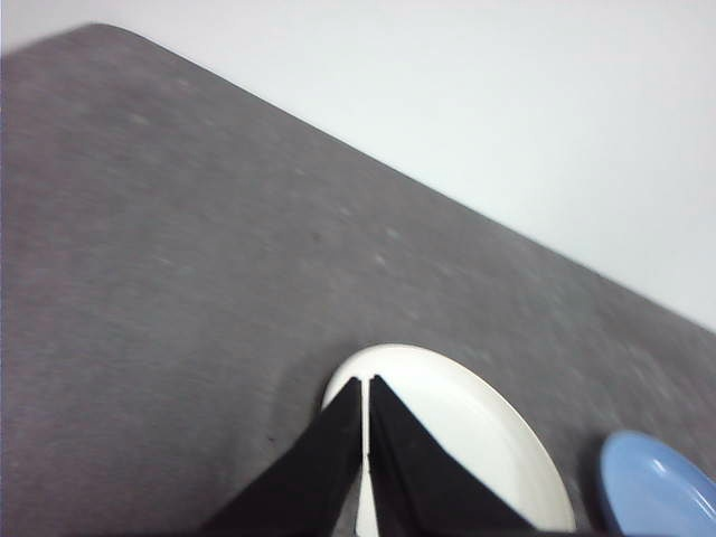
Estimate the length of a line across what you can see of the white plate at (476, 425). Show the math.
Physical span ~ 19.2 cm
Opposite edges: (348, 360), (561, 482)
Apparent span = sqrt((561 - 348)**2 + (482 - 360)**2) = 245 px
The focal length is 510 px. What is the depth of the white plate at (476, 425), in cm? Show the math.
Distance from the camera = focal length * physical span / apparent span = 510 * 19.2 / 245 = 40.0 cm
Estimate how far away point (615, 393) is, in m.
0.597
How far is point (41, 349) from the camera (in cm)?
29.0
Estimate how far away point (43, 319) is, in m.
0.304
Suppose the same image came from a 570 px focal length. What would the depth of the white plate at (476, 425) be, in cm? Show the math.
Distance from the camera = focal length * physical span / apparent span = 570 * 19.2 / 245 = 44.7 cm
